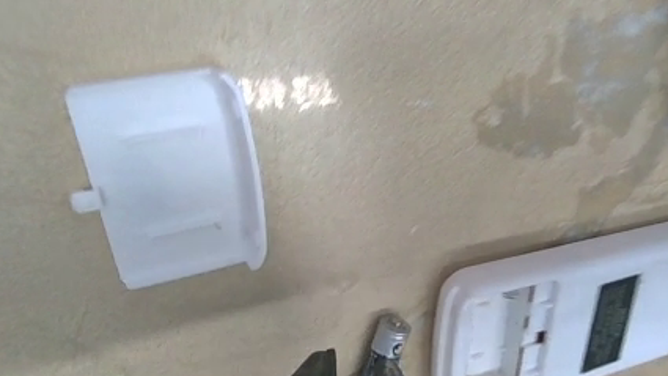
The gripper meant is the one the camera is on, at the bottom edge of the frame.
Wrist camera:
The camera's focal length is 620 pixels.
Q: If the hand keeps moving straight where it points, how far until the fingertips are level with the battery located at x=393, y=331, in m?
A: approx. 0.028 m
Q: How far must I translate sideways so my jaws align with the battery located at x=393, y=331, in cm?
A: 1.0 cm right
